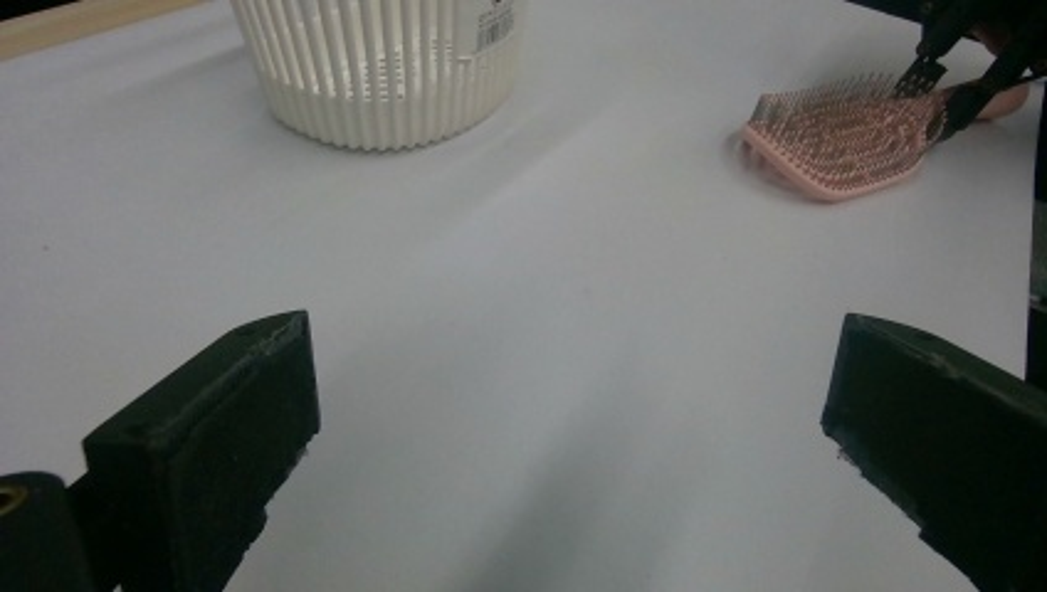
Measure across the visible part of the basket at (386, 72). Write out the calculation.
Real size ≈ 12.9 cm
Opposite edges: (260, 75), (514, 75)
Apparent size = 514 - 260 = 254 px
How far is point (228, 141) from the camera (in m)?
0.27
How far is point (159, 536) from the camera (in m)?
0.06
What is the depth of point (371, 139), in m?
0.26
